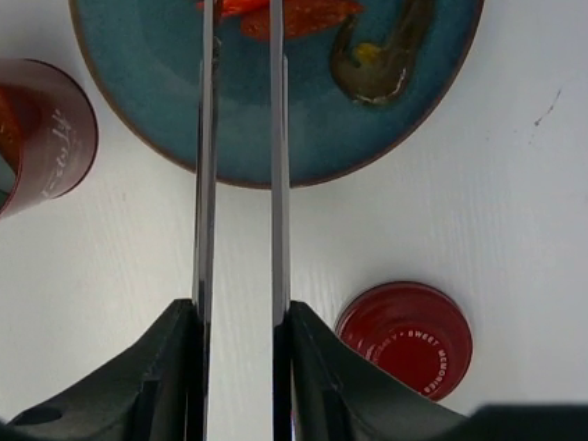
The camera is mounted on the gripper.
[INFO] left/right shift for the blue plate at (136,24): left 2.3 in
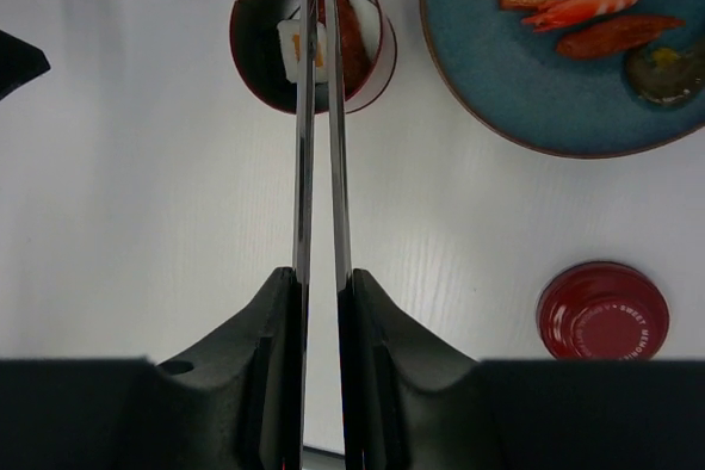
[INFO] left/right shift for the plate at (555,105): right 5.9 in
